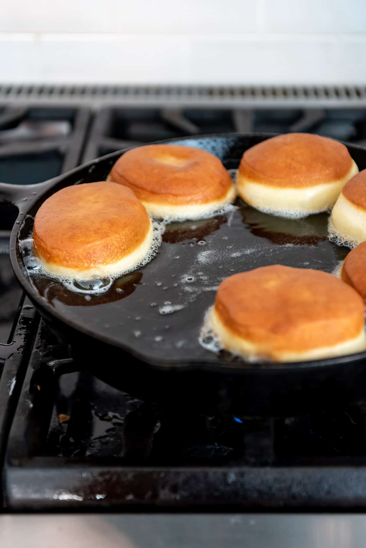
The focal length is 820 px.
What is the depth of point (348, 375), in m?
0.436
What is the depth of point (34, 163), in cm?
76.0
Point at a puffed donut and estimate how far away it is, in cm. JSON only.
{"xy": [174, 179], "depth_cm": 57.6}
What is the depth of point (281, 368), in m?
0.423
